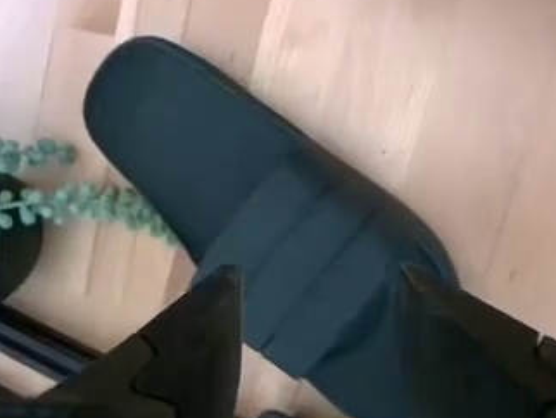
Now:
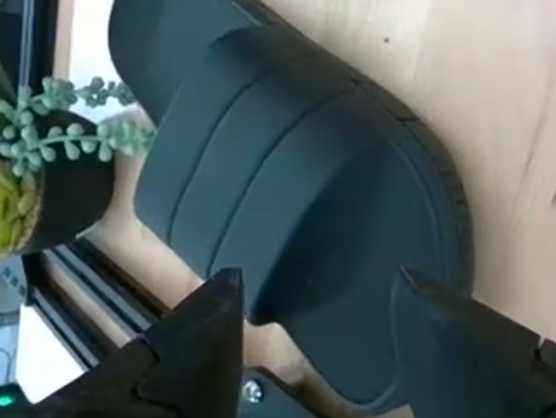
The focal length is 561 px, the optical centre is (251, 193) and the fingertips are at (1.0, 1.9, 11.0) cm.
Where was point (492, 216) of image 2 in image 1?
[468, 285]
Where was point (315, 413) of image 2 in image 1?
out of view
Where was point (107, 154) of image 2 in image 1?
[63, 219]
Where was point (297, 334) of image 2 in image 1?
[318, 381]
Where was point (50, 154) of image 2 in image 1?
[7, 220]
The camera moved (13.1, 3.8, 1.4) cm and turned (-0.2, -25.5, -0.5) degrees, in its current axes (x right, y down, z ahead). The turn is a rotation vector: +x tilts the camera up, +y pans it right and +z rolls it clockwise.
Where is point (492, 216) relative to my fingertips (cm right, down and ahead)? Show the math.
In image 1: (468, 285)
Lens distortion: small
Corrected for the turn = (468, 285) rotated by (0.2, 25.5, 0.5) degrees = (844, 319)
Parallax in x = 844 - 492 = 352 px
Pixels from centre = 844 - 251 = 593 px
Depth = (focal length * move right - pixels from centre * move ahead) / parallax = (561 * 13.1 - 593 * 1.4) / 352 = (7349.1 - 830.2) / 352 = 6518.9 / 352 = 18.5 cm
Right of the camera = (x - centre x) * depth / focal length = (492 - 251) * 18.5 / 561 = 7.9 cm
Down from the camera = (y - centre y) * depth / focal length = (216 - 193) * 18.5 / 561 = 0.8 cm
From the fingertips = (right, down, depth) - fingertips = (7.9, 0.8, 18.5) - (1.0, 1.9, 11.0) = (6.9, -1.1, 7.5) cm
Between the fingers? no
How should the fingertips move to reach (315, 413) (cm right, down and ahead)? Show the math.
In image 1: out of view, so can't triangulate
Estimated depth ≈ 22.6 cm
Right of the camera = (x - centre x) * depth / focal length = (315 - 251) * 22.6 / 561 = 2.6 cm
Down from the camera = (y - centre y) * depth / focal length = (413 - 193) * 22.6 / 561 = 8.9 cm
From the fingertips = (right, down, depth) - fingertips = (2.6, 8.9, 22.6) - (1.0, 1.9, 11.0) = (1.6, 7.0, 11.6) cm
Between the fingers? no
